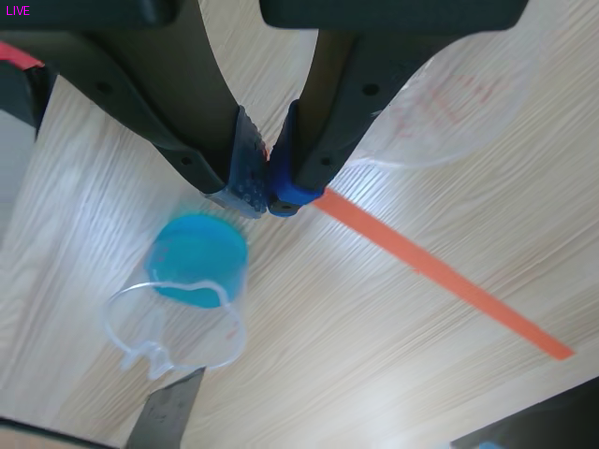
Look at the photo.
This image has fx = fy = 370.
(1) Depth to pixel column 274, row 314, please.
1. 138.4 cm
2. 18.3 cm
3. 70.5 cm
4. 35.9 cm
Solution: 4. 35.9 cm
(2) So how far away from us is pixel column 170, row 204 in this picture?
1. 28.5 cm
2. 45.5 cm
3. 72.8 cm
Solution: 1. 28.5 cm
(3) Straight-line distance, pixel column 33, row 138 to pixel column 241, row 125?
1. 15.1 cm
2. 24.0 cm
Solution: 2. 24.0 cm
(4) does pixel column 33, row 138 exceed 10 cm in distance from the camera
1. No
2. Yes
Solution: 2. Yes
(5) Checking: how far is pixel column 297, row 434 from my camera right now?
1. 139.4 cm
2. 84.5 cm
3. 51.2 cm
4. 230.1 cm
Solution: 3. 51.2 cm
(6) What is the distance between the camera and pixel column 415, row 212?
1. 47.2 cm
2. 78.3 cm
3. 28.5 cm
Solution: 3. 28.5 cm
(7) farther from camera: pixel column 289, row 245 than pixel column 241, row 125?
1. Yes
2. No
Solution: 1. Yes
